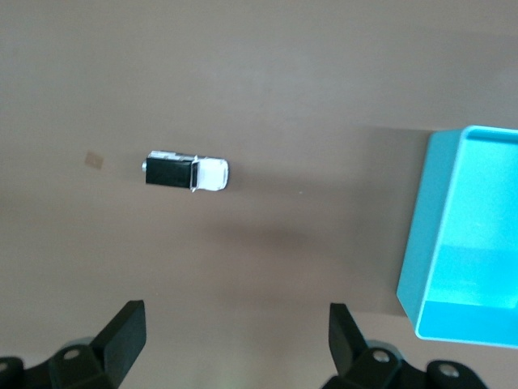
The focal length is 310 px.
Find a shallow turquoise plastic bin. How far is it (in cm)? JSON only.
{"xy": [457, 288], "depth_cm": 56.3}
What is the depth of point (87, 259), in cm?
56.6
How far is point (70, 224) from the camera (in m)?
0.551
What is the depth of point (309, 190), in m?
0.528
